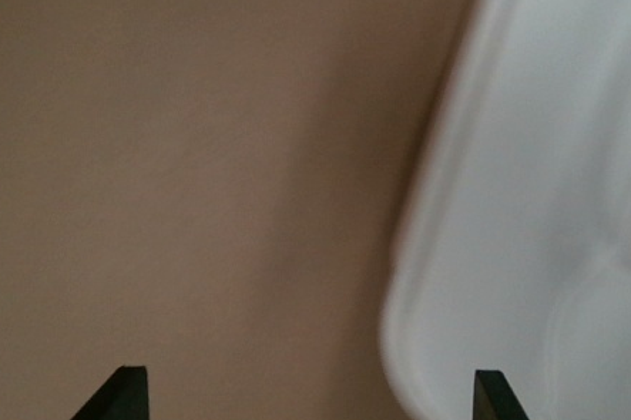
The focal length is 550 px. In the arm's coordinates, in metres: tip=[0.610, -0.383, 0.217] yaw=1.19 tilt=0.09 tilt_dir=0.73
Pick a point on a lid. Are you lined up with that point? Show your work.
Lid: at (597, 249)
Spot straight below the gripper: (306, 224)
Offset right in the picture ~ 0.128 m
Offset up in the picture ~ 0.016 m, ignoring height (the point only appears below the landing spot because of the viewpoint)
Picture right, in the arm's axes = (cos(yaw), sin(yaw)) = (cos(1.19), sin(1.19)) = (0.372, 0.928)
Picture up, in the arm's axes = (-sin(yaw), cos(yaw)) = (-0.928, 0.372)
Move = offset right * picture right + offset up * picture up = 0.128 * (0.372, 0.928) + 0.016 * (-0.928, 0.372) = (0.033, 0.125) m
Target = tip + move = (0.610, -0.383) + (0.033, 0.125) = (0.643, -0.258) m
Length of the move = sqrt(0.033**2 + 0.125**2) = 0.129 m
Lined up (within 0.02 m)? 0.129 >= 0.02, so no
